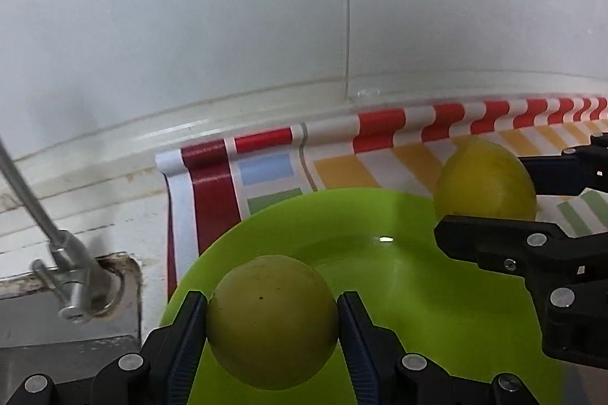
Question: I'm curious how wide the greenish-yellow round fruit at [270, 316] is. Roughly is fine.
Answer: 4cm

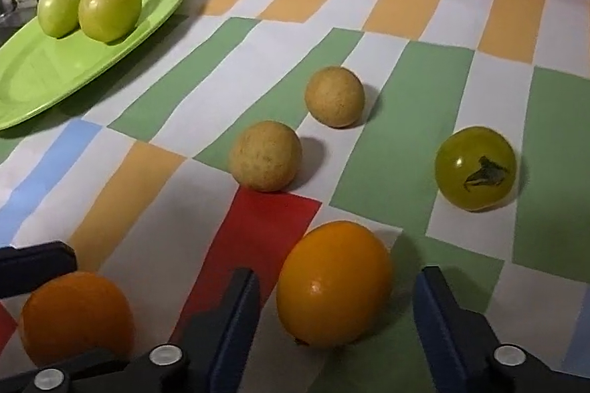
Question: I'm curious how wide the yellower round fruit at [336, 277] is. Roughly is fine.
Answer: 3cm

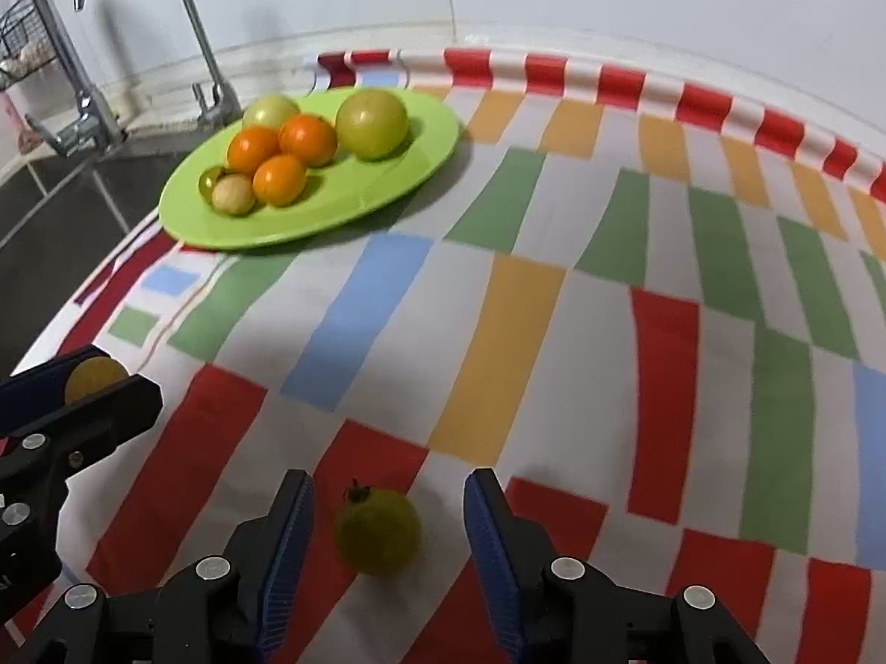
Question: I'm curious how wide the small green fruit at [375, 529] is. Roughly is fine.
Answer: 3cm

